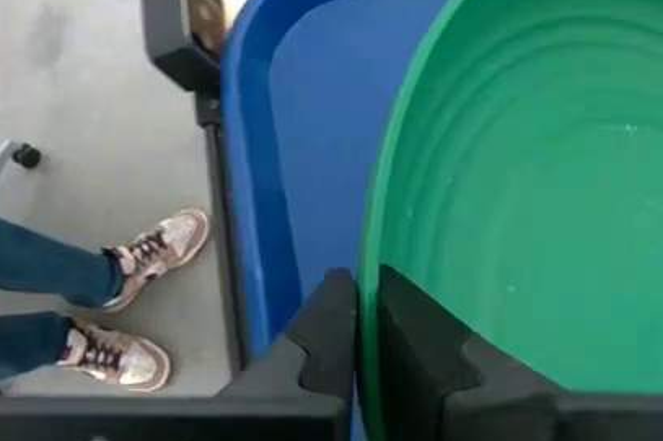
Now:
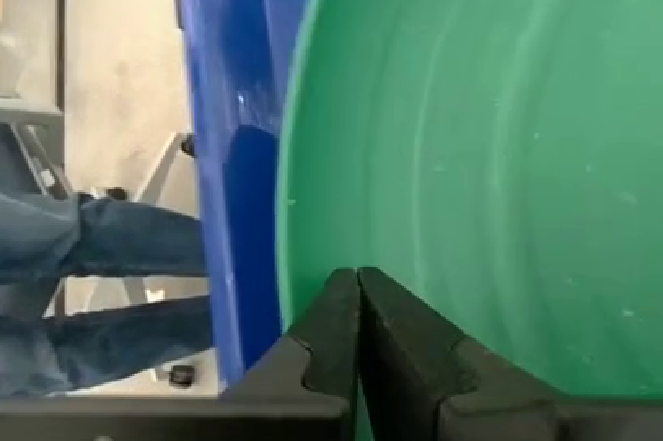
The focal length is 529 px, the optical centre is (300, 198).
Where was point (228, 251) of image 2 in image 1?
[263, 280]
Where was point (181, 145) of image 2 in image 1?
[13, 154]
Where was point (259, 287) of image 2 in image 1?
[280, 302]
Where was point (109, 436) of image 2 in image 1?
on the gripper
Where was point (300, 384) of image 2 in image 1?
on the gripper
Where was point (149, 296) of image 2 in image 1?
out of view
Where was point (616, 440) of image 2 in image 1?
on the gripper
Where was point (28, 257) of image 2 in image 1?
out of view
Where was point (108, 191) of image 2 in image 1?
out of view
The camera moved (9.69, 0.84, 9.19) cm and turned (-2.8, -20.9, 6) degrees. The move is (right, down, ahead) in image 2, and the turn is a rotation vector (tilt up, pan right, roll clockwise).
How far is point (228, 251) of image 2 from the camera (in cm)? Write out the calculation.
In image 1: (263, 280)
Lens distortion: small
Without the rotation = (263, 280) rotated by (2.8, 20.9, -6) degrees = (468, 250)
Disparity in x = 468 - 228 = 240 px
Pixels from centre = 468 - 300 = 168 px
Depth = (focal length · move right - pixels from centre · move ahead) / disparity = (529 · 9.69 - 168 · 9.19) / 240 = (5126.01 - 1543.92) / 240 = 3582.09 / 240 = 14.9 cm
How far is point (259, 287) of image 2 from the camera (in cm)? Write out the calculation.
In image 1: (280, 302)
Lens distortion: small
Without the rotation = (280, 302) rotated by (2.8, 20.9, -6) degrees = (489, 271)
Disparity in x = 489 - 259 = 230 px
Pixels from centre = 489 - 300 = 189 px
Depth = (focal length · move right - pixels from centre · move ahead) / disparity = (529 · 9.69 - 189 · 9.19) / 230 = (5126.01 - 1736.91) / 230 = 3389.1 / 230 = 14.7 cm
